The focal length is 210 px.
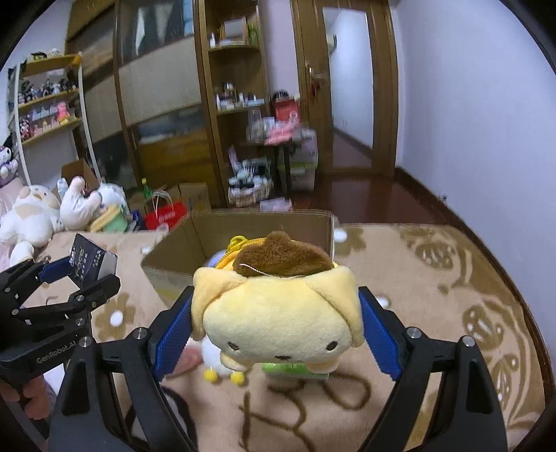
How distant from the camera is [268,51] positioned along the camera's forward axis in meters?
1.327

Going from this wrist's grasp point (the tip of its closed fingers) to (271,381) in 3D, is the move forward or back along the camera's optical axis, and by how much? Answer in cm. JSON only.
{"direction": "forward", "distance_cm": 8.3}

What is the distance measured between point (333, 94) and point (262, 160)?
0.917 metres

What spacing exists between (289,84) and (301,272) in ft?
6.142

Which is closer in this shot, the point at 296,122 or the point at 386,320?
the point at 386,320

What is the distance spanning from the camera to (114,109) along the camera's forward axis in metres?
1.057

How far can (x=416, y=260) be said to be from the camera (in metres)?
0.338

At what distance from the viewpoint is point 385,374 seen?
19.0 cm

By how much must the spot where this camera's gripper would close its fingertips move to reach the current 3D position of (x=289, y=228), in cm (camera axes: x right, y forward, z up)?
(1.8, 20.0, 4.0)

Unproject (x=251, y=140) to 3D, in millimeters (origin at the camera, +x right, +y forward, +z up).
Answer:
(-151, 1202, 541)

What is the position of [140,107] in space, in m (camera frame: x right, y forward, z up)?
(-0.937, 1.074, 0.849)

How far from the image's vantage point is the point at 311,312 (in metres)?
0.088

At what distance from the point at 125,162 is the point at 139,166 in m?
0.228

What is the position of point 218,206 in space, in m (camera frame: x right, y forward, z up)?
(-0.426, 1.507, 0.181)

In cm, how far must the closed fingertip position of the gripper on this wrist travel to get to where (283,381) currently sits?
16.4

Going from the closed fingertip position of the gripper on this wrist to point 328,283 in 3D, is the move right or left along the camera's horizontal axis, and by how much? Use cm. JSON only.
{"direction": "right", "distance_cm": 2.2}

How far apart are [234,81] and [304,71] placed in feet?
2.093

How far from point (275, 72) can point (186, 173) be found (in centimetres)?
110.9

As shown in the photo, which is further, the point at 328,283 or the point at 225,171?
the point at 225,171

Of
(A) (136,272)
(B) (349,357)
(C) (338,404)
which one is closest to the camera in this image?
(C) (338,404)

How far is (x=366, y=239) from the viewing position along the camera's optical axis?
406 millimetres

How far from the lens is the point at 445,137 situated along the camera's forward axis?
1.044 meters

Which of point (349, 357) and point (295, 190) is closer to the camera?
point (349, 357)

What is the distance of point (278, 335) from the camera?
86 millimetres

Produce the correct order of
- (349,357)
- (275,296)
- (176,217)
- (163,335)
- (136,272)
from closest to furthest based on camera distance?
(163,335)
(275,296)
(349,357)
(136,272)
(176,217)

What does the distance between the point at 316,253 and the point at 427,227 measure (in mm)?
473

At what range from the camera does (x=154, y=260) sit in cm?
27.4
